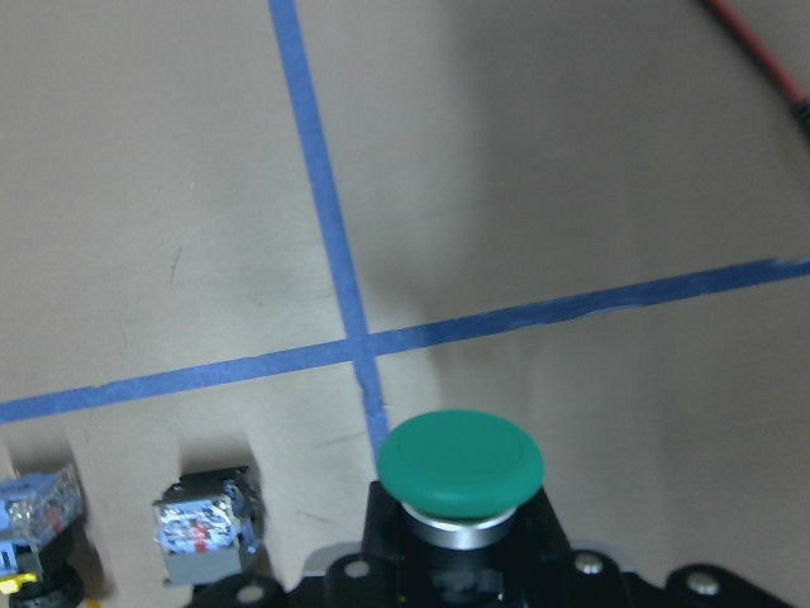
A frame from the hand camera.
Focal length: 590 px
1. Can you estimate how wide the green button at (453, 462) actually is in centimeters? Leave out the unit.
4
2. what is distance of the green button at (453, 462) to the camera
Measure in centimeters. Leave out the unit.
14
